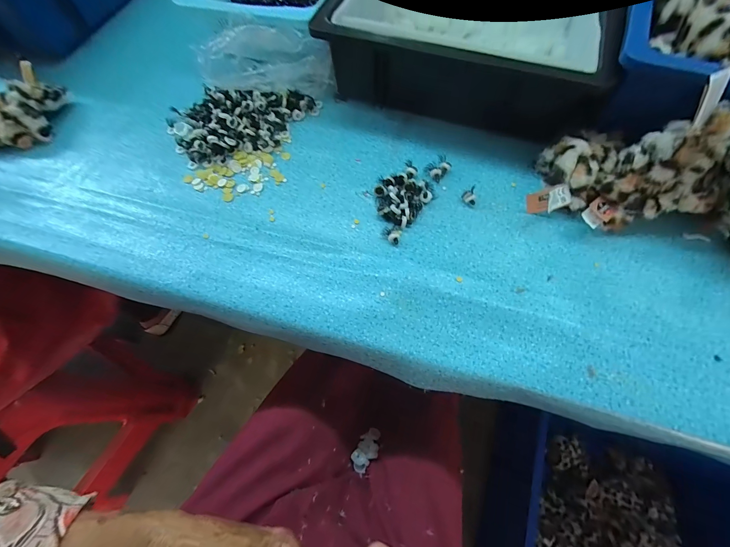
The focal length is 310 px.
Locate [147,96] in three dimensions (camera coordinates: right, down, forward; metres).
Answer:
(-0.304, -0.248, 0.432)

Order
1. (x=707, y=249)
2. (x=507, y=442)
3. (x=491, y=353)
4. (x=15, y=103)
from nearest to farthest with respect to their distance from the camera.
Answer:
1. (x=491, y=353)
2. (x=707, y=249)
3. (x=15, y=103)
4. (x=507, y=442)

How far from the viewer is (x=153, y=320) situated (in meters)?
0.886

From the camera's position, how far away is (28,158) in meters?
0.391

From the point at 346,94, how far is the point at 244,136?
0.468ft

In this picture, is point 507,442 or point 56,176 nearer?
point 56,176

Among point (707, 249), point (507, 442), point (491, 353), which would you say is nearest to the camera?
point (491, 353)

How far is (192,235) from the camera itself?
0.333 m

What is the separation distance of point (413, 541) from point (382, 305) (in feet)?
0.870

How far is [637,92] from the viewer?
0.298 metres

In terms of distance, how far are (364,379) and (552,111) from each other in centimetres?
40.0

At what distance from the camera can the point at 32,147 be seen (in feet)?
1.277

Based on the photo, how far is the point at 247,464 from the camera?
347 millimetres

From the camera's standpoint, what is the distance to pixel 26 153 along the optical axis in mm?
389

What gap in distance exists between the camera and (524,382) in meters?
0.265

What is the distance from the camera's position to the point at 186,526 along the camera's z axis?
0.218 meters

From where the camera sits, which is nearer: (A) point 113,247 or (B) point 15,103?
(A) point 113,247

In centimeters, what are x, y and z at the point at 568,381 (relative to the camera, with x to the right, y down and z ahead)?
(17.3, 9.2, 26.2)

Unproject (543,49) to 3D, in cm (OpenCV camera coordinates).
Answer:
(23.4, -29.4, 40.6)

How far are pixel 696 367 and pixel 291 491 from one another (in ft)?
1.336

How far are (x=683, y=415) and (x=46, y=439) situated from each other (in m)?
1.377

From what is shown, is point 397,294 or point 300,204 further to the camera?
point 300,204

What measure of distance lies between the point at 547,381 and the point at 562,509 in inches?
31.84
